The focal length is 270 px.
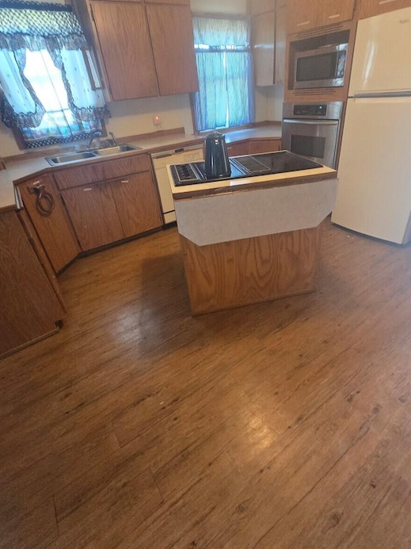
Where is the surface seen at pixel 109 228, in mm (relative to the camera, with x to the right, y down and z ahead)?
(-944, -476, 2687)

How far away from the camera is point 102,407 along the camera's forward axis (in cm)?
142

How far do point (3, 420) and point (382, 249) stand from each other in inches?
113

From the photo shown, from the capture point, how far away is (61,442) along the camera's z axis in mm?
1318

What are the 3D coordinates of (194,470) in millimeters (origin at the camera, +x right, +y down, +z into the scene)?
(-39, 789, 1158)

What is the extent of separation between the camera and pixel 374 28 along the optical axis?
1.75 m

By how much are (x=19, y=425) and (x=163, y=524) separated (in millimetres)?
849

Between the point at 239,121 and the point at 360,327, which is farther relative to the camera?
the point at 239,121

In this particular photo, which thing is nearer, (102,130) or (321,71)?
(321,71)

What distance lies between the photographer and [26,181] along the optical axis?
2035 millimetres

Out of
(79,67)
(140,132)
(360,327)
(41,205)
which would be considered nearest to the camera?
(360,327)

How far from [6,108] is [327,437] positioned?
3354 millimetres

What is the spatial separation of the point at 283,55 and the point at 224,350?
3281 mm

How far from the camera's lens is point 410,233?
224cm

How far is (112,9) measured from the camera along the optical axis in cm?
224

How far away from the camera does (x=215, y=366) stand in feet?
5.03

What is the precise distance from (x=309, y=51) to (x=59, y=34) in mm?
2254

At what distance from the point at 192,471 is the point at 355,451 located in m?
0.68

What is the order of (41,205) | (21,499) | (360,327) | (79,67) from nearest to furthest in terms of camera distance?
(21,499) → (360,327) → (41,205) → (79,67)

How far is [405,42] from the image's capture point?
164 centimetres

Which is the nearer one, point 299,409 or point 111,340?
point 299,409

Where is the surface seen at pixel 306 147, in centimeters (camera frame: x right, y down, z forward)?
(104, -132, 260)

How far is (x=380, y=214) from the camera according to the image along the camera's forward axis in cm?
225
